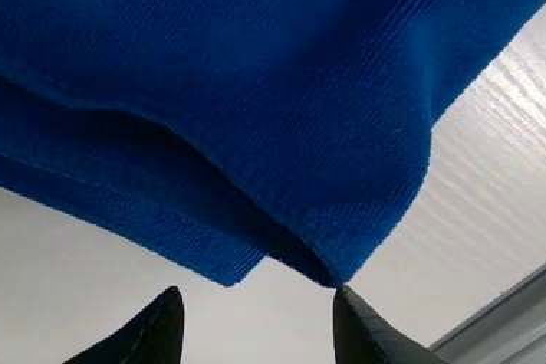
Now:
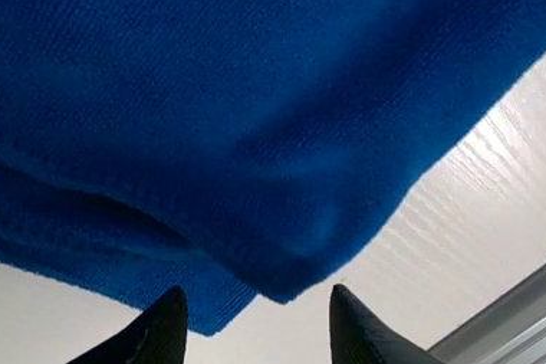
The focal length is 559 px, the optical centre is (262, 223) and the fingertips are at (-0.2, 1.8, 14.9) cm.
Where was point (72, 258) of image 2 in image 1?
[90, 192]
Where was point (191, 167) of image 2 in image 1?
[203, 98]
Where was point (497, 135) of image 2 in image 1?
[533, 81]
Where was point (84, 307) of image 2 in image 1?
[104, 250]
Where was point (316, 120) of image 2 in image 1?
[329, 51]
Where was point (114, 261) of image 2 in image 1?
[131, 198]
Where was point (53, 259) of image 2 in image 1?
[72, 194]
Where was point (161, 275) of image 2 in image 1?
[179, 219]
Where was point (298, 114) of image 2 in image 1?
[312, 43]
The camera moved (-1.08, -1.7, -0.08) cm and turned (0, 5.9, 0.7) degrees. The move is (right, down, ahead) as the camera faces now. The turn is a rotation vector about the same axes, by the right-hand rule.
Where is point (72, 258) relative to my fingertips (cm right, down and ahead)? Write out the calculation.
Same point in image 1: (90, 192)
Lens distortion: small
Without the rotation = (90, 192) rotated by (0, -5.9, -0.7) degrees = (24, 193)
Shift in y = 193 - 258 = -65 px
Pixels from centre = 193 - 223 = -30 px
Depth = (focal length · move down - pixels from centre · move ahead) / shift = (559 · (-1.7) - (-30) · (-0.08)) / (-65) = (-950.3 - 2.4) / (-65) = -952.7 / (-65) = 14.7 cm
Right of the camera = (x - centre x) · depth / focal length = (72 - 262) · 14.7 / 559 = -5.0 cm
Down from the camera = (y - centre y) · depth / focal length = (258 - 223) · 14.7 / 559 = 0.9 cm
Offset = (right, down, depth) - fingertips = (-5.0, 0.9, 14.7) - (-0.2, 1.8, 14.9) = (-4.8, -0.9, -0.2) cm
Between the fingers? maybe
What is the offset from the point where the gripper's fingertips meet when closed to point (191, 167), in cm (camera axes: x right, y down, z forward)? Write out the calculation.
Same point in image 1: (203, 98)
Lens distortion: small
Without the rotation = (203, 98) rotated by (0, -5.9, -0.7) degrees = (142, 97)
Shift in y = 97 - 167 = -70 px
Pixels from centre = 97 - 223 = -126 px
Depth = (focal length · move down - pixels from centre · move ahead) / shift = (559 · (-1.7) - (-126) · (-0.08)) / (-70) = (-950.3 - 10.08) / (-70) = -960.38 / (-70) = 13.7 cm
Right of the camera = (x - centre x) · depth / focal length = (191 - 262) · 13.7 / 559 = -1.7 cm
Down from the camera = (y - centre y) · depth / focal length = (167 - 223) · 13.7 / 559 = -1.4 cm
Offset = (right, down, depth) - fingertips = (-1.7, -1.4, 13.7) - (-0.2, 1.8, 14.9) = (-1.5, -3.2, -1.2) cm
Between the fingers? no
